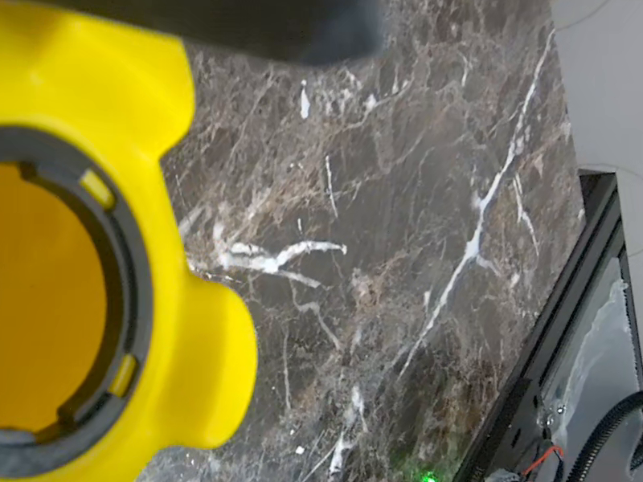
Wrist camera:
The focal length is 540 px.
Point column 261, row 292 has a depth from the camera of 23.4 cm.
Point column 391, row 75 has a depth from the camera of 30.3 cm.
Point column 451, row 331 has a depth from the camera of 36.2 cm.
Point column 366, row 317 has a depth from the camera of 29.3 cm.
